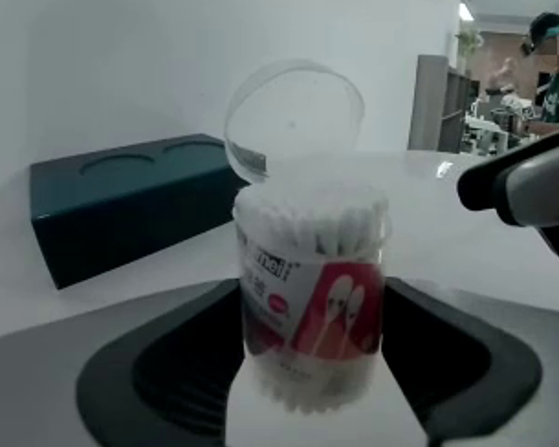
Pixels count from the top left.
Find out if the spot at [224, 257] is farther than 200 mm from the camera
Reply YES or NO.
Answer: YES
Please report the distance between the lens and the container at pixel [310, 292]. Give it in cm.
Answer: Around 7.6 cm
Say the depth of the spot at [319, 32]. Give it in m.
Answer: Around 0.494 m
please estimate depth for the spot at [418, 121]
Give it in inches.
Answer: Around 42.3 in
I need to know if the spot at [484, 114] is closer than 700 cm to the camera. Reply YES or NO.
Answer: YES
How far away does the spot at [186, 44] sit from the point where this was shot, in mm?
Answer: Around 328 mm
